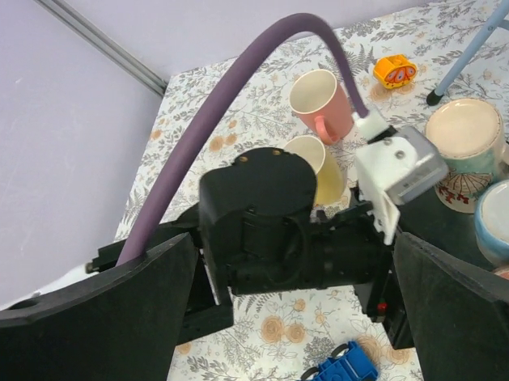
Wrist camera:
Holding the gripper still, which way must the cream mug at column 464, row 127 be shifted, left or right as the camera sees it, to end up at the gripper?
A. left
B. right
A
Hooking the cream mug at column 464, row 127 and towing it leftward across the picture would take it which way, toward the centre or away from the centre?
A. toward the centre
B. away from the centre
A
